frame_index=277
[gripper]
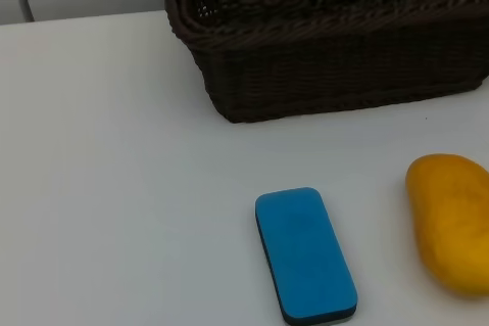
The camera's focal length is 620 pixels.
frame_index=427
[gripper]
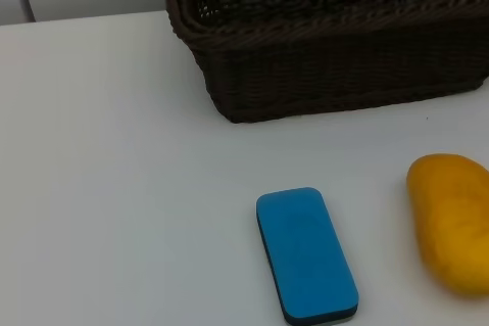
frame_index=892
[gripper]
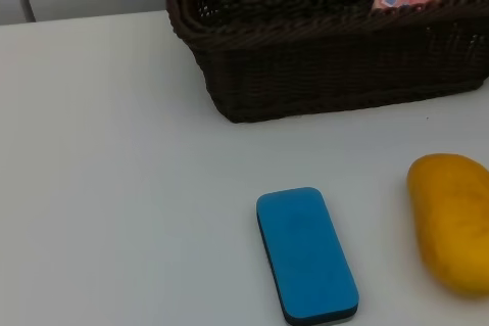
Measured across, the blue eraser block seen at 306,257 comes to 5.0 cm.
